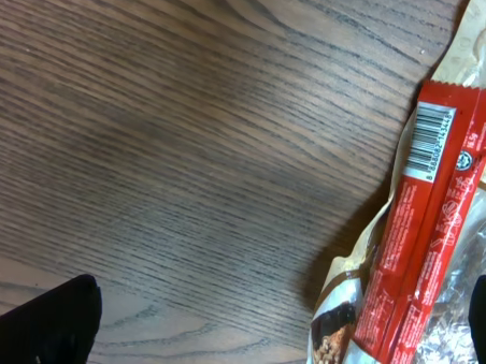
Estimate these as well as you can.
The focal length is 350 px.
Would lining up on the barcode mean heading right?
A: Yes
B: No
A

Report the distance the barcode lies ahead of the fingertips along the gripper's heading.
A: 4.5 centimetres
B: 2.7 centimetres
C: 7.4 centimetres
C

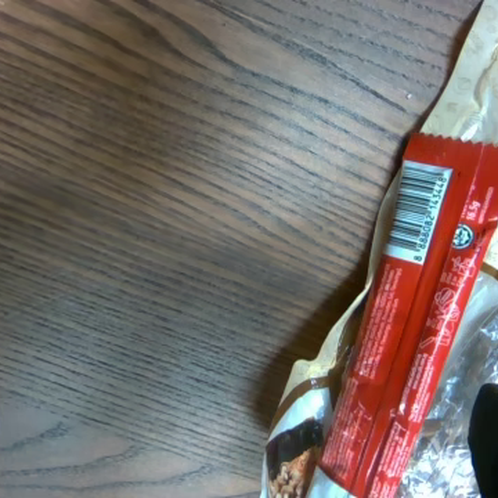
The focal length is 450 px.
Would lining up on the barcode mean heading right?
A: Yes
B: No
A

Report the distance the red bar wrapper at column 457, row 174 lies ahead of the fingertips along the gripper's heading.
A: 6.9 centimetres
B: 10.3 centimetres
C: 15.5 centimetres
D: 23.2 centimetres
A

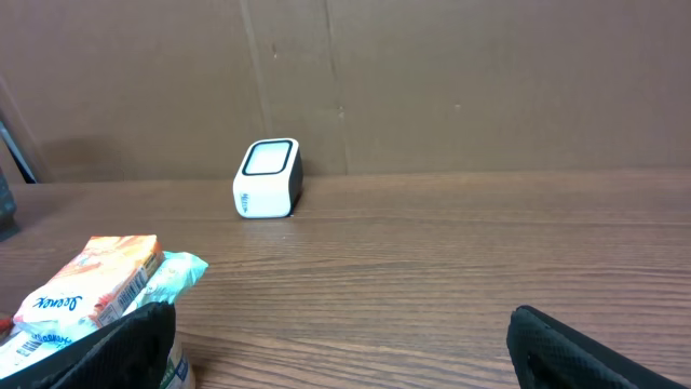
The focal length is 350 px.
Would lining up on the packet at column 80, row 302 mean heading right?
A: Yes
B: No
B

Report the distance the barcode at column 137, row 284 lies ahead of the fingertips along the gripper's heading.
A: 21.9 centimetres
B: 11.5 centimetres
B

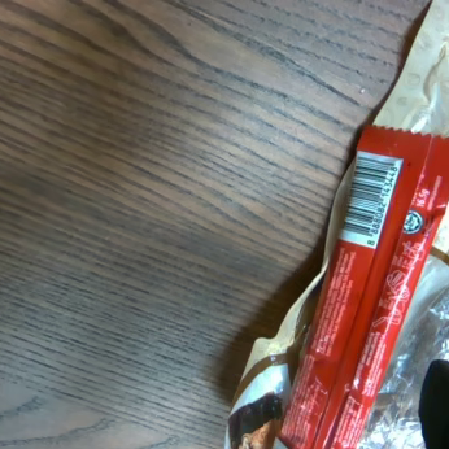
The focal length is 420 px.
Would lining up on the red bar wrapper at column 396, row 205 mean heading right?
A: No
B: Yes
B

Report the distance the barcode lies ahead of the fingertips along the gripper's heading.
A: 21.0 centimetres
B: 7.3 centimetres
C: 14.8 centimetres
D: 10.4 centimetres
B

